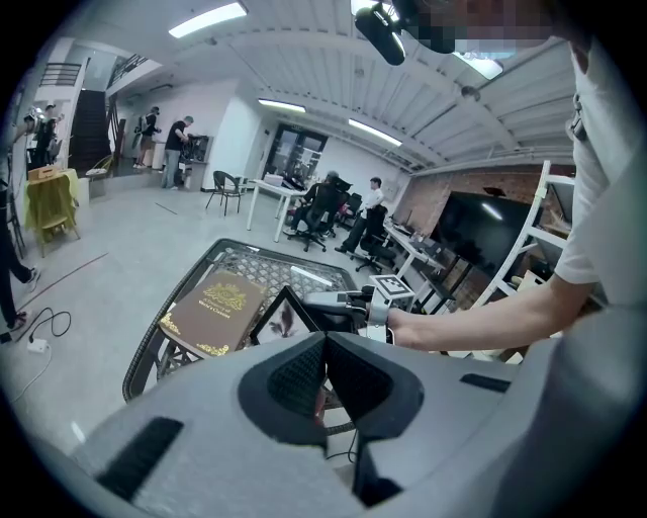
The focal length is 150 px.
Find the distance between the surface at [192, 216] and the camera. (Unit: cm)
Depth: 185.6 cm.
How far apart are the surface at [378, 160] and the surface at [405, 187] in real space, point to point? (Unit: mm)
1206 mm or so.
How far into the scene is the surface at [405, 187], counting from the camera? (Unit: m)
Approximately 4.211 m.
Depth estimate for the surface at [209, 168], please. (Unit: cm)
Estimated at 269.8 cm.
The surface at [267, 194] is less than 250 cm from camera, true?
no
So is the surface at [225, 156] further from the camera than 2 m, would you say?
yes
